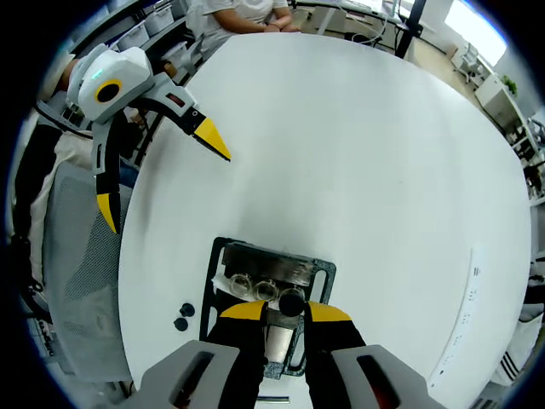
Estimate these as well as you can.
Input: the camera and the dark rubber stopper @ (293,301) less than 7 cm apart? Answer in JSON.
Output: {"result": false}
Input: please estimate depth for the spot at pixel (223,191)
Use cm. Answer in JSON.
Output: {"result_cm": 21.1}
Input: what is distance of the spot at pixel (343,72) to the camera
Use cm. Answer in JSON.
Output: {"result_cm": 24.0}
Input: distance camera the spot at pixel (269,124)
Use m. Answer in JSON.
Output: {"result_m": 0.224}
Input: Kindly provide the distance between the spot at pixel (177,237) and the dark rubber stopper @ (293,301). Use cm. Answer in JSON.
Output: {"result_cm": 17.0}
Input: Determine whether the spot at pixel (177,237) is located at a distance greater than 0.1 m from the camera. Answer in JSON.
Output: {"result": true}
